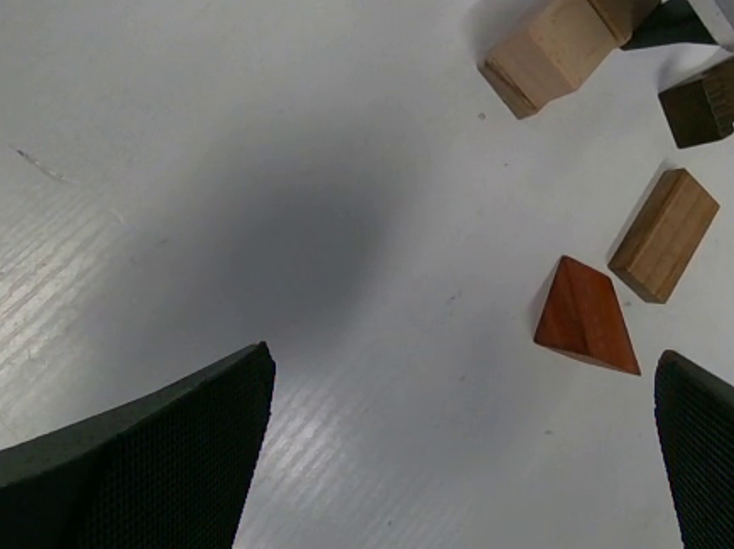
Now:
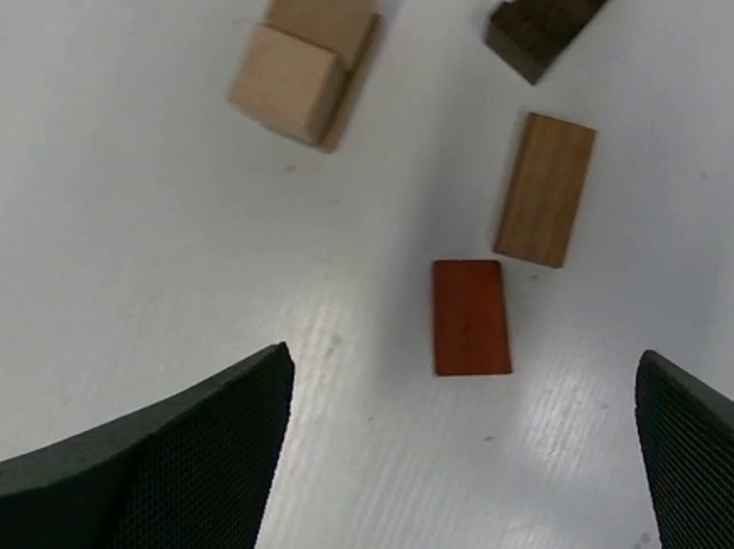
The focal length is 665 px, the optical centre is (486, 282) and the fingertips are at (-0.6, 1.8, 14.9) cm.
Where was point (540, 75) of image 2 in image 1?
[690, 142]
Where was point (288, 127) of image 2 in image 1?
[537, 78]
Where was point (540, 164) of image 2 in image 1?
[678, 213]
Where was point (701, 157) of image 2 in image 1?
out of view
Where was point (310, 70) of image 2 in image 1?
[596, 44]
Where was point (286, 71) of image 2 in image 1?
[577, 33]
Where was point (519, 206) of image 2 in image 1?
[653, 240]
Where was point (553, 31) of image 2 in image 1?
[719, 115]
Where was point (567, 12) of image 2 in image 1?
[731, 105]
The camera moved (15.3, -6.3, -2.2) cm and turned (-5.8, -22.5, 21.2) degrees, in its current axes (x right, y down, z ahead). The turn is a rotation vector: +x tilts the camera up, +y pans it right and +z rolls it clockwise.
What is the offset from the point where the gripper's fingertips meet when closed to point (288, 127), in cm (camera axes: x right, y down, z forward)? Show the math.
Same point in image 1: (537, 78)
Lens distortion: small
Corrected for the turn = (537, 78) rotated by (5.8, 22.5, -21.2) degrees = (717, -78)
Shift in x = 717 - 288 = 429 px
Pixels from centre = 717 - 486 = 231 px
Depth = (focal length * move right - pixels from centre * move ahead) / shift = (665 * 15.3 - 231 * (-2.2)) / 429 = (10174.5 - (-508.2)) / 429 = 10682.7 / 429 = 24.9 cm
Right of the camera = (x - centre x) * depth / focal length = (288 - 486) * 24.9 / 665 = -7.4 cm
Down from the camera = (y - centre y) * depth / focal length = (127 - 282) * 24.9 / 665 = -5.8 cm
Offset = (right, down, depth) - fingertips = (-7.4, -5.8, 24.9) - (-0.6, 1.8, 14.9) = (-6.8, -7.6, 10.0) cm
Would closing now pinch that exact spot? no
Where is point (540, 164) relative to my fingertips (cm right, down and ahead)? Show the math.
Same point in image 1: (678, 213)
Lens distortion: small
Corrected for the turn = (678, 213) rotated by (5.8, 22.5, -21.2) degrees = (953, -15)
Shift in x = 953 - 540 = 413 px
Pixels from centre = 953 - 486 = 467 px
Depth = (focal length * move right - pixels from centre * move ahead) / shift = (665 * 15.3 - 467 * (-2.2)) / 413 = (10174.5 - (-1027.4)) / 413 = 11201.9 / 413 = 27.1 cm
Right of the camera = (x - centre x) * depth / focal length = (540 - 486) * 27.1 / 665 = 2.2 cm
Down from the camera = (y - centre y) * depth / focal length = (164 - 282) * 27.1 / 665 = -4.8 cm
Offset = (right, down, depth) - fingertips = (2.2, -4.8, 27.1) - (-0.6, 1.8, 14.9) = (2.8, -6.6, 12.2) cm
Would closing now pinch that exact spot? no
